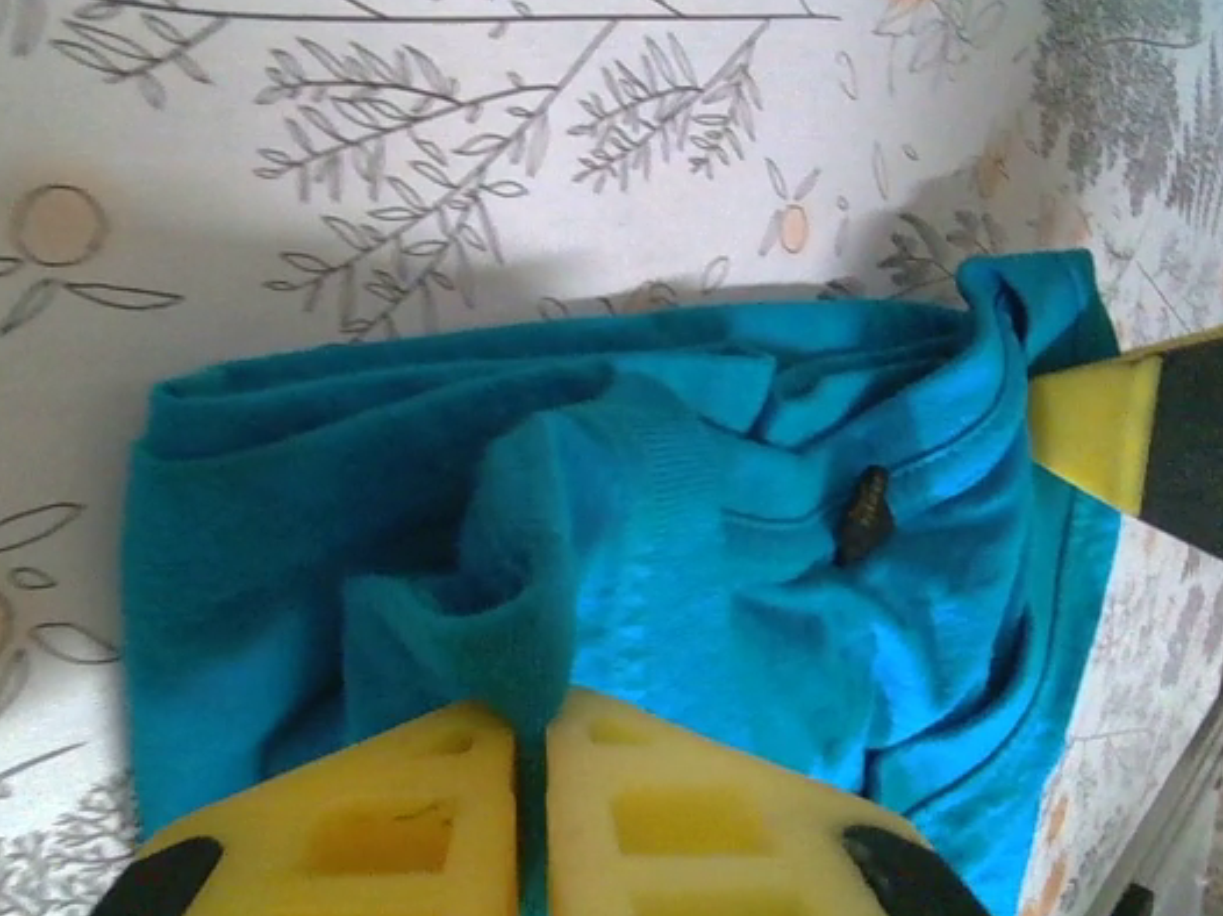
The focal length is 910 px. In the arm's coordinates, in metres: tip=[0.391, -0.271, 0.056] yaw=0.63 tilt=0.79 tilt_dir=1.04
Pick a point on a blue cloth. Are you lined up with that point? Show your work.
Blue cloth: at (380, 531)
Where the gripper would land, going straight down: (343, 630)
Error right in the image ≈ 0.000 m
Error up in the image ≈ 0.016 m
Image right, in the arm's axes = (cos(yaw), sin(yaw)) = (cos(0.63), sin(0.63)) = (0.808, 0.589)
Image up, in the arm's axes = (-sin(yaw), cos(yaw)) = (-0.589, 0.808)
Move = error right × image right + error up × image up = 0.000 × (0.808, 0.589) + 0.016 × (-0.589, 0.808) = (-0.009, 0.013) m
Target = tip + move = (0.391, -0.271) + (-0.009, 0.013) = (0.382, -0.258) m
Distance to move = √((-0.009)² + 0.013²) = 0.016 m
Lined up (within 0.02 m)? 0.016 < 0.02, so yes
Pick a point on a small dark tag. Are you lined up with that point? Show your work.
Small dark tag: at (866, 528)
Where the gripper would land, going straight down: (343, 630)
Error right in the image ≈ 0.099 m
Error up in the image ≈ -0.003 m
Image right, in the arm's axes = (cos(yaw), sin(yaw)) = (cos(0.63), sin(0.63)) = (0.808, 0.589)
Image up, in the arm's axes = (-sin(yaw), cos(yaw)) = (-0.589, 0.808)
Move = error right × image right + error up × image up = 0.099 × (0.808, 0.589) + (-0.003) × (-0.589, 0.808) = (0.082, 0.056) m
Target = tip + move = (0.391, -0.271) + (0.082, 0.056) = (0.473, -0.215) m
Distance to move = √(0.082² + 0.056²) = 0.099 m
Lined up (within 0.02 m)? 0.099 ≥ 0.02, so no
